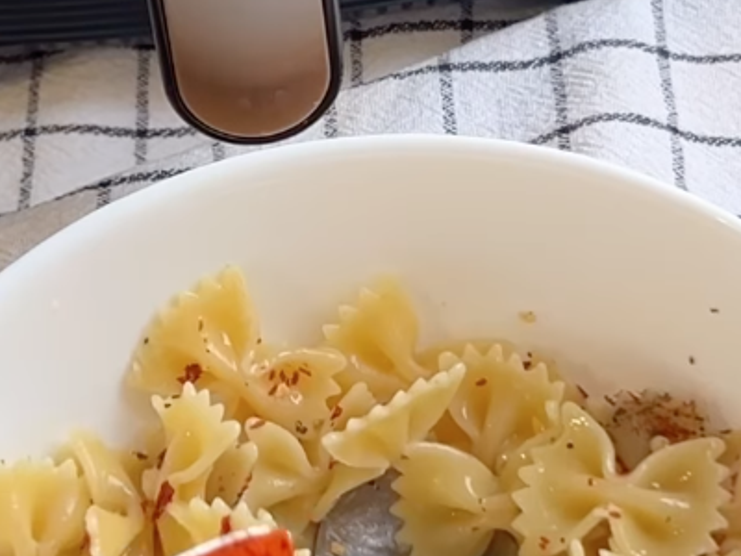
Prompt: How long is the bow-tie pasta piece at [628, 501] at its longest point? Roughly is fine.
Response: About 4cm

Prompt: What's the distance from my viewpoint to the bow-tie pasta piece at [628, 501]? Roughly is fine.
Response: About 43cm

